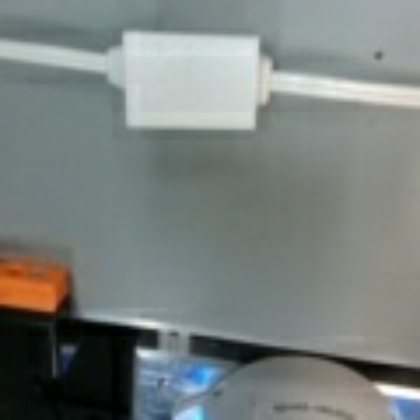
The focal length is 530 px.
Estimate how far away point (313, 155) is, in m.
0.207
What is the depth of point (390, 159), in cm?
20.4
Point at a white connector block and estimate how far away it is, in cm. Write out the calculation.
Location: (173, 82)
Opposite edges: (127, 80), (257, 80)
Size in pixels = 257 - 127 = 130 px
True size ~ 4.3 cm
Depth = focal length * true size / size in pixels = 530 * 4.3 / 130 = 17.5 cm
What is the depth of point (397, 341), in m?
0.236
